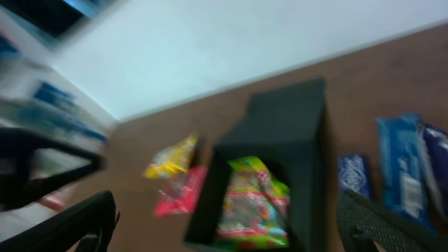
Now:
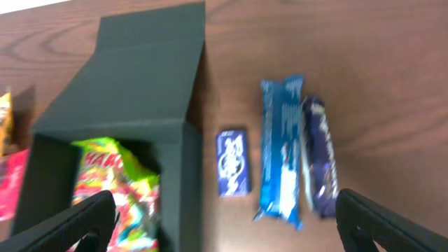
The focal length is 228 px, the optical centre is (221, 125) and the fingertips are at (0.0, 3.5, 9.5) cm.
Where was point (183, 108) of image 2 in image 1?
[311, 130]
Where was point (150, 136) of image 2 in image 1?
[284, 157]
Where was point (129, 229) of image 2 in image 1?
[266, 221]
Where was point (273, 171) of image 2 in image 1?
[394, 179]
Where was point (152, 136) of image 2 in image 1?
[285, 157]
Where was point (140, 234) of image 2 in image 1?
[275, 225]
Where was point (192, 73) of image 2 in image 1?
[317, 114]
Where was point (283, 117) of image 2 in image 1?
[401, 139]
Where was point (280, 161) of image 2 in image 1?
[401, 171]
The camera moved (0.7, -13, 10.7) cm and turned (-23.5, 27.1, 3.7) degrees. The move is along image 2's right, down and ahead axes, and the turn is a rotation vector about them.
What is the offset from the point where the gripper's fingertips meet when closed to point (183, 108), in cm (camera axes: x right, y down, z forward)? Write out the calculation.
Same point in image 1: (311, 130)
Lens distortion: small
Without the rotation = (311, 130) rotated by (23.5, -27.1, -3.7) degrees = (197, 31)
Shift in y = 31 - 108 = -77 px
Pixels from centre = 31 - 125 = -94 px
Depth = (focal length * move down - pixels from centre * move ahead) / shift = (228 * (-13) - (-94) * 10.7) / (-77) = (-2964 - (-1005.8)) / (-77) = -1958.2 / (-77) = 25.4 cm
Right of the camera = (x - centre x) * depth / focal length = (183 - 221) * 25.4 / 228 = -4.2 cm
Down from the camera = (y - centre y) * depth / focal length = (108 - 125) * 25.4 / 228 = -1.9 cm
Offset = (right, down, depth) - fingertips = (-4.2, -1.9, 25.4) - (0.0, 3.5, 9.5) = (-4.2, -5.4, 15.9) cm
Would closing now pinch that exact spot? no
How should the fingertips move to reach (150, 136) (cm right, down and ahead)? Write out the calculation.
Same point in image 1: (284, 157)
Lens distortion: small
Without the rotation = (284, 157) rotated by (23.5, -27.1, -3.7) degrees = (171, 60)
Shift in y = 60 - 136 = -76 px
Pixels from centre = 60 - 125 = -65 px
Depth = (focal length * move down - pixels from centre * move ahead) / shift = (228 * (-13) - (-65) * 10.7) / (-76) = (-2964 - (-695.5)) / (-76) = -2268.5 / (-76) = 29.8 cm
Right of the camera: about -9.4 cm
Down from the camera: about 1.5 cm
Offset = (right, down, depth) - fingertips = (-9.4, 1.5, 29.8) - (0.0, 3.5, 9.5) = (-9.4, -2.0, 20.3) cm
Would closing now pinch that exact spot? no
